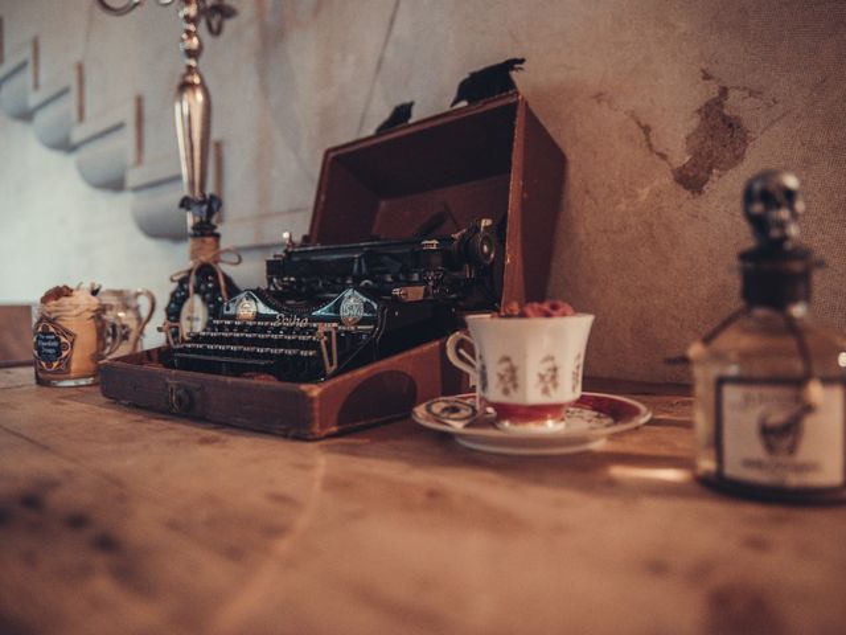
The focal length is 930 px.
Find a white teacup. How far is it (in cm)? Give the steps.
Position in the image: (525, 367)
Edge pixels: (447, 348), (580, 379)
Apparent span = sqrt((580 - 447)**2 + (379 - 348)**2) = 137 px
Physical span ~ 8.1 cm
Depth = focal length * physical span / apparent span = 930 * 8.1 / 137 = 55.0 cm
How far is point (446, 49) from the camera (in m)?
0.96
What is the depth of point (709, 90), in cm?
76.8
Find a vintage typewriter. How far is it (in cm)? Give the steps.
Position in the image: (348, 306)
Edge pixels: (168, 361), (501, 258)
Apparent span = sqrt((501 - 168)**2 + (361 - 258)**2) = 349 px
Physical span ~ 27.0 cm
Depth = focal length * physical span / apparent span = 930 * 27.0 / 349 = 71.9 cm
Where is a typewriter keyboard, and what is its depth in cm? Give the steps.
Position in the image: (271, 348)
Edge pixels: (173, 351), (372, 335)
Apparent span = sqrt((372 - 173)**2 + (351 - 335)**2) = 200 px
Physical span ~ 14.6 cm
Depth = focal length * physical span / apparent span = 930 * 14.6 / 200 = 67.9 cm
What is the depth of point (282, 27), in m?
1.17
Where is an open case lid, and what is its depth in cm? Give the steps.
Position in the image: (452, 185)
Edge pixels: (320, 180), (561, 191)
Apparent span = sqrt((561 - 320)**2 + (191 - 180)**2) = 241 px
Physical span ~ 22.9 cm
Depth = focal length * physical span / apparent span = 930 * 22.9 / 241 = 88.4 cm
